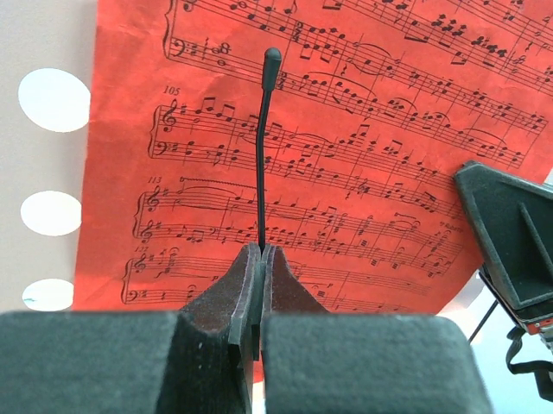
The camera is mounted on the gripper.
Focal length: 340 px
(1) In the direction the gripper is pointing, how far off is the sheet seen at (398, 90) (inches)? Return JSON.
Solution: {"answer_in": 1.8}
